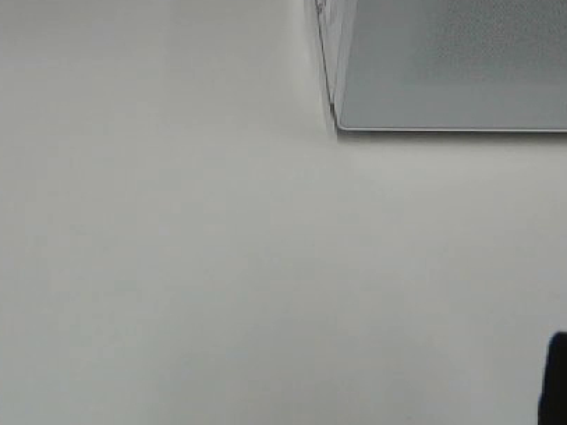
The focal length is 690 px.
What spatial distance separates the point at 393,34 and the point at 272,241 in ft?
0.487

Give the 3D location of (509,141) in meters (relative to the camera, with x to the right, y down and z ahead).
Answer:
(0.159, -0.050, 0.489)

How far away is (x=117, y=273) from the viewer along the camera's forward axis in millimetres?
406

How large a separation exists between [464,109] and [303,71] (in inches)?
5.42

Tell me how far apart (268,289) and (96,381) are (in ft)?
0.352

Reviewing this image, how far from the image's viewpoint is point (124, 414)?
0.348m

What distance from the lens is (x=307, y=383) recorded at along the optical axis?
362 millimetres

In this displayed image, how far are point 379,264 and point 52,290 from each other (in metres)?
0.194

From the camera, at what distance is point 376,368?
0.370 m

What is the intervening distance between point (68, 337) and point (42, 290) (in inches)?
1.51

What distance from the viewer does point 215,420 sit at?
1.138 ft

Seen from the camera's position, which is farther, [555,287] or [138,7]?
[138,7]

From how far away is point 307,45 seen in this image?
56.8 centimetres

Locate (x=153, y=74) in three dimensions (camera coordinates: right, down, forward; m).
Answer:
(-0.102, -0.108, 0.537)

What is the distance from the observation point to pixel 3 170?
0.462 meters

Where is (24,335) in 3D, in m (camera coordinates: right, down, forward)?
(-0.142, 0.067, 0.377)

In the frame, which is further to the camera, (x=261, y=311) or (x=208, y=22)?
(x=208, y=22)

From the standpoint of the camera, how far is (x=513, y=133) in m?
0.495

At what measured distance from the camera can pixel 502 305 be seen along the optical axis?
398 mm

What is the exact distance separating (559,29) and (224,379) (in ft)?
0.945

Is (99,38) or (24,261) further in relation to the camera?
(99,38)
